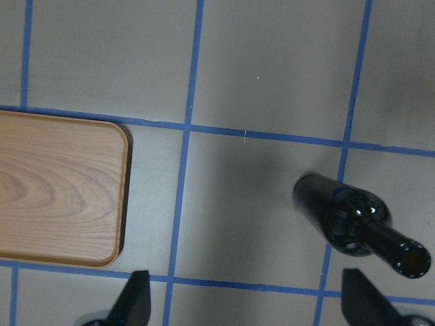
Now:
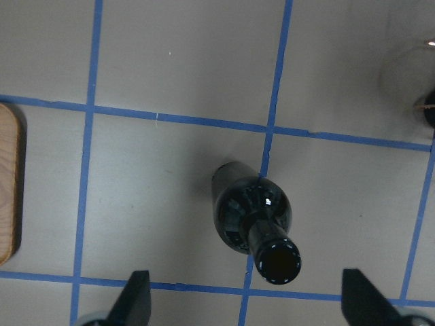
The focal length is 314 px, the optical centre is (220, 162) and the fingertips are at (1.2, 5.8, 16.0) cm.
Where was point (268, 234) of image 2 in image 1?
[395, 238]
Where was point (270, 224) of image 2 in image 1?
[386, 229]
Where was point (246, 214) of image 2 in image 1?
[359, 222]
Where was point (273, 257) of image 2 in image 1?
[409, 257]
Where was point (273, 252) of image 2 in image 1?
[408, 253]
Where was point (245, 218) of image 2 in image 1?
[361, 225]
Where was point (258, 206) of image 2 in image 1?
[366, 214]
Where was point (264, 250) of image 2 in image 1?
[400, 252]
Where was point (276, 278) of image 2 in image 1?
[414, 273]
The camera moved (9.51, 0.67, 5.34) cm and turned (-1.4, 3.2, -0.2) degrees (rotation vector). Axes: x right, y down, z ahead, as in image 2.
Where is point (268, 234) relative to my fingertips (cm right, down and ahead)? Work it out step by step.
Same point in image 1: (395, 238)
Lens distortion: small
With the camera's turn undone = (395, 238) rotated by (1.4, -3.2, 0.2) degrees = (372, 228)
Parallax in x = 372 − 268 = 104 px
Pixels from centre = 372 − 220 = 152 px
Depth = (focal length × move right − pixels from centre × move ahead) / parallax = (314 × 9.51 − 152 × 5.34) / 104 = (2986.14 − 811.68) / 104 = 2174.46 / 104 = 20.9 cm
Right of the camera = (x − centre x) × depth / focal length = (268 − 220) × 20.9 / 314 = 3.2 cm
Down from the camera = (y − centre y) × depth / focal length = (234 − 162) × 20.9 / 314 = 4.8 cm
From the fingertips = (right, down, depth) − fingertips = (3.2, 4.8, 20.9) − (1.2, 5.8, 16.0) = (2.0, -1.0, 4.9) cm
Would closing now pinch that exact spot? no
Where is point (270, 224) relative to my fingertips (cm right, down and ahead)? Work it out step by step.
Same point in image 1: (386, 229)
Lens distortion: small
With the camera's turn undone = (386, 229) rotated by (1.4, -3.2, 0.2) degrees = (363, 220)
Parallax in x = 363 − 270 = 93 px
Pixels from centre = 363 − 220 = 143 px
Depth = (focal length × move right − pixels from centre × move ahead) / parallax = (314 × 9.51 − 143 × 5.34) / 93 = (2986.14 − 763.62) / 93 = 2222.52 / 93 = 23.9 cm
Right of the camera = (x − centre x) × depth / focal length = (270 − 220) × 23.9 / 314 = 3.8 cm
Down from the camera = (y − centre y) × depth / focal length = (224 − 162) × 23.9 / 314 = 4.7 cm
From the fingertips = (right, down, depth) − fingertips = (3.8, 4.7, 23.9) − (1.2, 5.8, 16.0) = (2.6, -1.1, 7.9) cm
Would closing now pinch that exact spot? no
